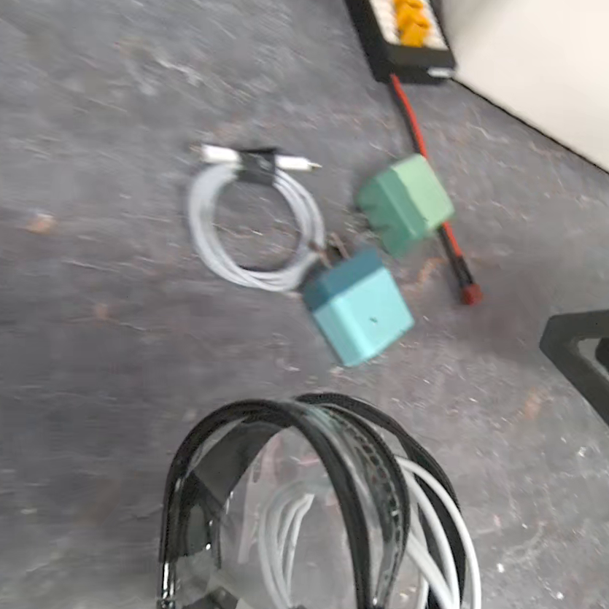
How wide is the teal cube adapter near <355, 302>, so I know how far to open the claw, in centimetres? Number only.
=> 4.6
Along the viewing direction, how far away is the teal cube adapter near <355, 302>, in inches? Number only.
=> 9.5
